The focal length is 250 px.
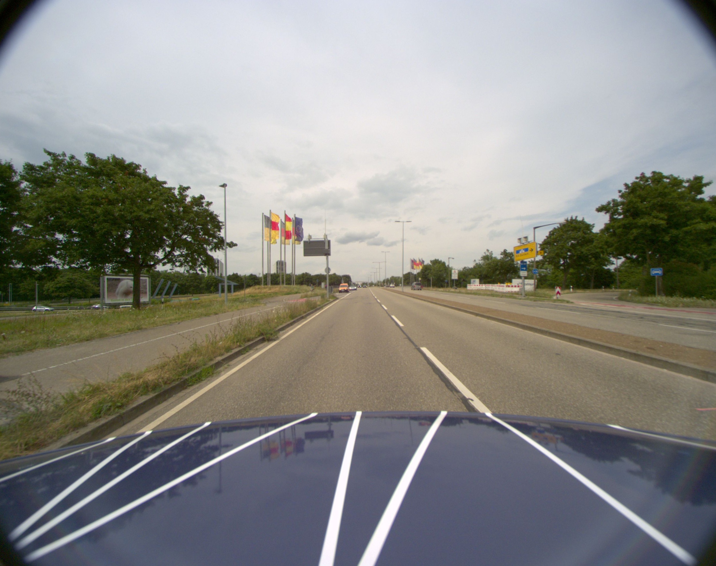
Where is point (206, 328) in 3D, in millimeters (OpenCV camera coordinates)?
(-5511, 1525, 9079)

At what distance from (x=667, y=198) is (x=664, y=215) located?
5537 mm

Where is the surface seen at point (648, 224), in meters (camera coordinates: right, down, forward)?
(24.00, -5.11, 20.88)

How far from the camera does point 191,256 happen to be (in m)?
24.2

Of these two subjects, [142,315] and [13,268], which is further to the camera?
[13,268]

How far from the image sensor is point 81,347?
6292mm

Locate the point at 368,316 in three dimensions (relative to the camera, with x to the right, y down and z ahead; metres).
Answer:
(0.47, 1.54, 12.63)

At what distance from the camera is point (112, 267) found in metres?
21.5

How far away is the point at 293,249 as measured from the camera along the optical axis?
68622 mm

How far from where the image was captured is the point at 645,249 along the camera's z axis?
2336 centimetres

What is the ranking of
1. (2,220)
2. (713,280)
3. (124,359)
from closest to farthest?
(124,359) < (2,220) < (713,280)

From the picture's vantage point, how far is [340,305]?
19182mm

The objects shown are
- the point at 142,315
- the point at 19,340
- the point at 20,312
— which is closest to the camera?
the point at 19,340

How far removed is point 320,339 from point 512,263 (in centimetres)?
6522

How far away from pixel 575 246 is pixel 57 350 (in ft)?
202

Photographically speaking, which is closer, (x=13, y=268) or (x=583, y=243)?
(x=13, y=268)

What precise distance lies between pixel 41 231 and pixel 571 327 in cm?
3230

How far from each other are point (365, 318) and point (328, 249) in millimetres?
13486

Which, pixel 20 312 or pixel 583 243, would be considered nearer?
pixel 583 243

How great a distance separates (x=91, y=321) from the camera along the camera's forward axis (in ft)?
37.9

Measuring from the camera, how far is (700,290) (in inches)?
865

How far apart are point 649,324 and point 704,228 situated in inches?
738

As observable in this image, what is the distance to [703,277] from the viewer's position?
21.8 meters
